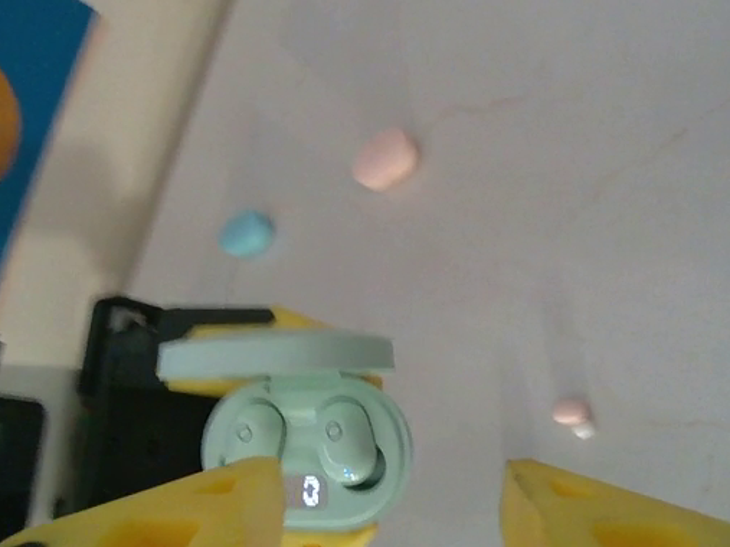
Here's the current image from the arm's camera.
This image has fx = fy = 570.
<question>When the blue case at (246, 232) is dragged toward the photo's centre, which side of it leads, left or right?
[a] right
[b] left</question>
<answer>a</answer>
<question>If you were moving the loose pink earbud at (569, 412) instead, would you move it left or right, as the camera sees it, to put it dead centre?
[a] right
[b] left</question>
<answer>b</answer>
